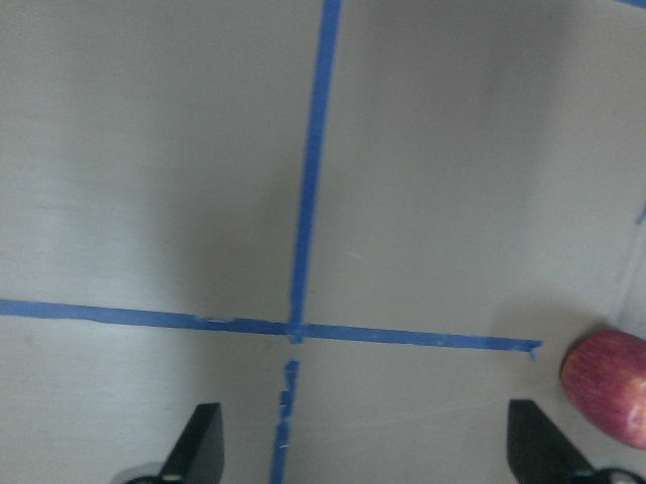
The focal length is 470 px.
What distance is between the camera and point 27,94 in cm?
24.3

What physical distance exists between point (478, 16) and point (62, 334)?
0.311 meters

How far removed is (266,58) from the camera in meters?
0.258

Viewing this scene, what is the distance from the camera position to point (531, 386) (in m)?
0.357

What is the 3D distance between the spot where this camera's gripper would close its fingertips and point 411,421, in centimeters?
20.6

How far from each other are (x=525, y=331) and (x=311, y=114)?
0.219m

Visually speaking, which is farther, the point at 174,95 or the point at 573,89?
the point at 573,89

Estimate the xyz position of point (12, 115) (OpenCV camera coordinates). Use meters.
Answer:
(-0.164, -0.067, 0.244)

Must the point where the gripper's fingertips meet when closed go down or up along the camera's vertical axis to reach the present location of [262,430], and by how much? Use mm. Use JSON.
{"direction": "down", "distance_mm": 72}

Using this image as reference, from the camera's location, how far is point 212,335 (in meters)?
0.299

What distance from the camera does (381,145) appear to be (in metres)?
0.283

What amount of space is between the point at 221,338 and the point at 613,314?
288 millimetres

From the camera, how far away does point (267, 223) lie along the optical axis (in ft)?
0.934

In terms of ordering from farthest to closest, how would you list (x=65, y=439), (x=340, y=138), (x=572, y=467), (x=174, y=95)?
(x=65, y=439) → (x=340, y=138) → (x=174, y=95) → (x=572, y=467)

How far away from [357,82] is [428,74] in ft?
0.141

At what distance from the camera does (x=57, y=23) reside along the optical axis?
236 mm

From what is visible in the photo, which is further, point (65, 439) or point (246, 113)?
point (65, 439)

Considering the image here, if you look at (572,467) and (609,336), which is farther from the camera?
(609,336)

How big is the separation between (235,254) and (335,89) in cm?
11.5

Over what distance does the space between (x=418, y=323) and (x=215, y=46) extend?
21.5 cm

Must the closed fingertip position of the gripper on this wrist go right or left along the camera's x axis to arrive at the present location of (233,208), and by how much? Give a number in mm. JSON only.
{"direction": "left", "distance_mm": 67}

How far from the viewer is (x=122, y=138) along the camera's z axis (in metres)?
0.257

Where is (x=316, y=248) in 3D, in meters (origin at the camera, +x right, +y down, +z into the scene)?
(-0.006, 0.003, 0.295)

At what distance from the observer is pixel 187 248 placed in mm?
281

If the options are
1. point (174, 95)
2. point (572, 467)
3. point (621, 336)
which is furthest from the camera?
point (621, 336)

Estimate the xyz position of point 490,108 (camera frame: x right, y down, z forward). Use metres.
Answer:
(0.101, -0.084, 0.288)

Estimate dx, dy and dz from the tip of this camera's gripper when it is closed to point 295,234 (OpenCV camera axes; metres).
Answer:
(-0.031, -0.063, 0.129)
